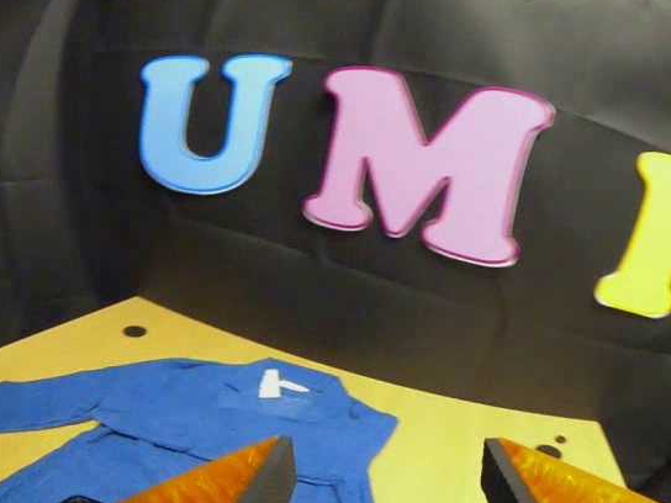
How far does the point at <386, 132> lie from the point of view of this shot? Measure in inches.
23.8 in

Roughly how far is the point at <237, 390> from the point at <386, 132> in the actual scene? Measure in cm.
54.6 cm

